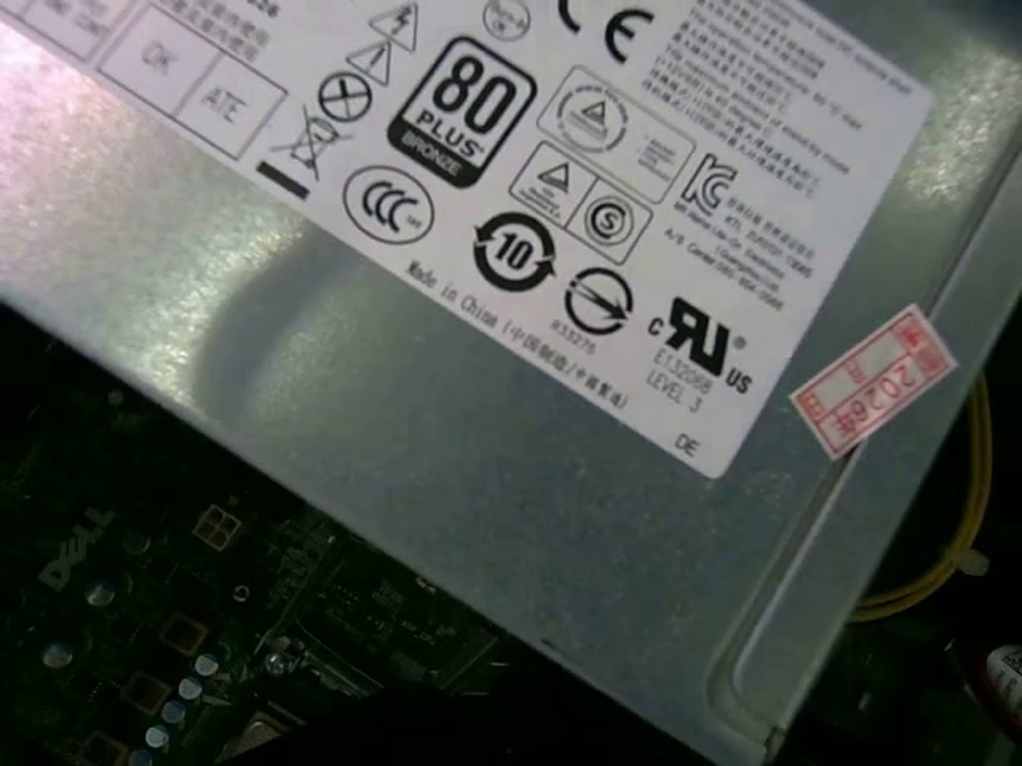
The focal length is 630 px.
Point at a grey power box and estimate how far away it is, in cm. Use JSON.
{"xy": [502, 270], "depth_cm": 5.4}
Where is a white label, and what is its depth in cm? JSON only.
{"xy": [636, 190], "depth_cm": 5.5}
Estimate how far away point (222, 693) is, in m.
0.180
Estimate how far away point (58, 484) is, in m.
0.180
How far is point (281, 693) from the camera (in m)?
0.180
